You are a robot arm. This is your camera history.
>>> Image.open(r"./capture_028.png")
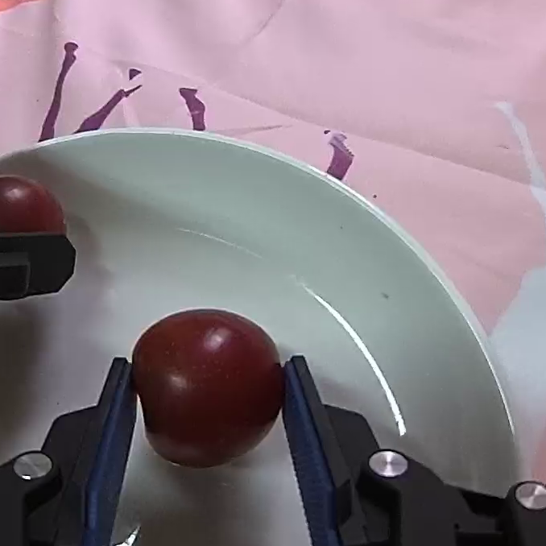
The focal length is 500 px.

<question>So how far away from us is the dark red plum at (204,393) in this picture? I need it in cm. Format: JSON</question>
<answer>{"estimate_cm": 11.0}</answer>
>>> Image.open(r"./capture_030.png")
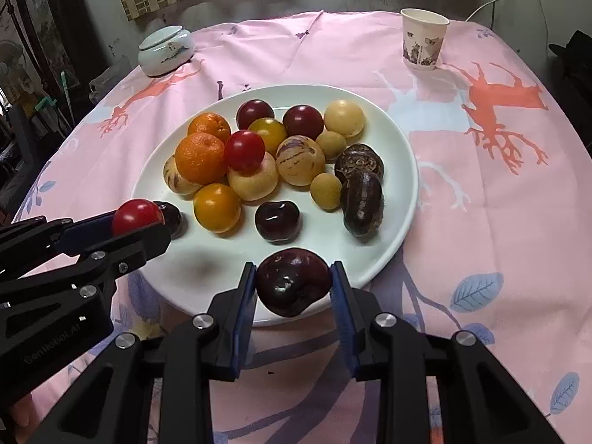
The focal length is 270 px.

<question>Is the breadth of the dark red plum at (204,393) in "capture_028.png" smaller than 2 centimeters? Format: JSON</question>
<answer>{"estimate": false}</answer>
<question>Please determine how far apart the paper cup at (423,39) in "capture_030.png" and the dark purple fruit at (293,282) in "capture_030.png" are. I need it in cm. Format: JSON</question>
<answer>{"estimate_cm": 36.1}</answer>
